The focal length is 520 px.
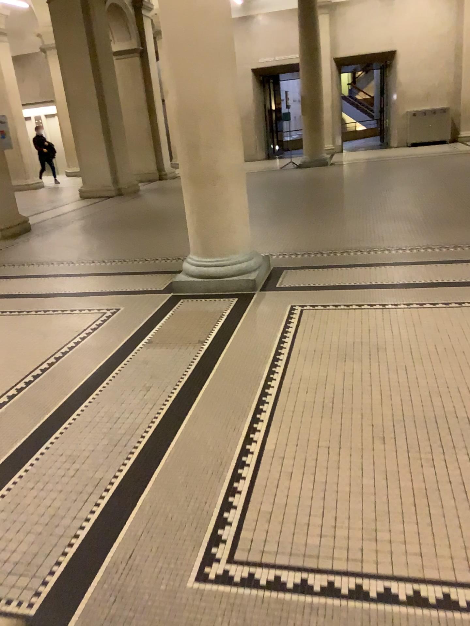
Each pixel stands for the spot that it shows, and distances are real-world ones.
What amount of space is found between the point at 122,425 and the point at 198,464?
0.52 m

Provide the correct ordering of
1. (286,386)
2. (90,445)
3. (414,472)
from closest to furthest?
1. (414,472)
2. (90,445)
3. (286,386)

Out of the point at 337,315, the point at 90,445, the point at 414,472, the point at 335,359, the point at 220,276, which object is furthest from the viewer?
the point at 220,276

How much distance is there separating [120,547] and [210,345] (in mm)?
1643

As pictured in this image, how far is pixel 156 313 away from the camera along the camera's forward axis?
12.7 ft

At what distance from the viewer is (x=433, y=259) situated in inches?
176

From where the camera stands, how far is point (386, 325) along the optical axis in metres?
3.27

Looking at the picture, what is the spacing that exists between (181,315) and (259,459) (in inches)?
71.3

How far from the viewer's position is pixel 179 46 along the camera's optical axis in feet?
12.5

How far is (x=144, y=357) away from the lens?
3.19 meters

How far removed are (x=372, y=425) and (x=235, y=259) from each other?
7.73 feet

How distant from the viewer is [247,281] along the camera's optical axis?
4.28m

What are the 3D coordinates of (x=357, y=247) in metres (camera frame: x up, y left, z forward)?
(0.56, -1.18, 4.97)

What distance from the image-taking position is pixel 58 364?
321 cm

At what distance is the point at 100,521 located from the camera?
1.85m

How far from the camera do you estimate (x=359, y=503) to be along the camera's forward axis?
1.82 metres

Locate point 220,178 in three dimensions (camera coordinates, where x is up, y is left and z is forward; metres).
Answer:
(0.99, 0.11, 4.02)

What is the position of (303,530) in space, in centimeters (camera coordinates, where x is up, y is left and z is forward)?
(-75, -23, 173)

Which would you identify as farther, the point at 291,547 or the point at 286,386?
the point at 286,386

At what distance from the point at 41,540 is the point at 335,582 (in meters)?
1.00

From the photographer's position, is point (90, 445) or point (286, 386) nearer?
point (90, 445)

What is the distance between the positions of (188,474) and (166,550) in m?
0.39

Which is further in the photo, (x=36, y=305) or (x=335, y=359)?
(x=36, y=305)
